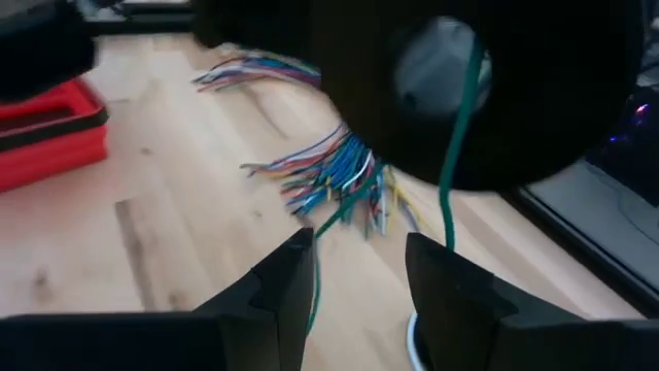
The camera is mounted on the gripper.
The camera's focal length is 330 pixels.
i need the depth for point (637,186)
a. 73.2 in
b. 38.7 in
a
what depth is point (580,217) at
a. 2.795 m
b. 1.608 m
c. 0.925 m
b
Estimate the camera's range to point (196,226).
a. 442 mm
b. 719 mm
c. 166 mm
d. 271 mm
d
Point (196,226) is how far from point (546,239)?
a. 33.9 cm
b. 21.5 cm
a
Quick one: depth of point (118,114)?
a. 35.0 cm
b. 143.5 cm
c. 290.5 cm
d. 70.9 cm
a
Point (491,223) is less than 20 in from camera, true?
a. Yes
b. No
a
